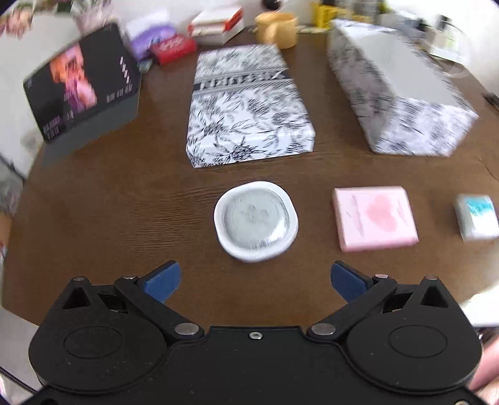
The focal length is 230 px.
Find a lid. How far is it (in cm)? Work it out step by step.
Pixel: (255, 215)
Endpoints: (217, 233), (294, 209)
Size in pixels = √((294 − 217)² + (233 − 209)²) = 81 px
Physical size ≈ 7.9 cm
Distance from the camera = focal length × physical size / size in pixels = 230 × 7.9 / 81 = 22.4 cm
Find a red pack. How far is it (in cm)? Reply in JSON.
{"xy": [174, 48], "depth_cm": 41.6}
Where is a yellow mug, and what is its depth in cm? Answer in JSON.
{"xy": [276, 27], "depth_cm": 38.6}
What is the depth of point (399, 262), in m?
0.225
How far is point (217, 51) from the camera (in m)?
0.364
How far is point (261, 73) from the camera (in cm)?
31.7
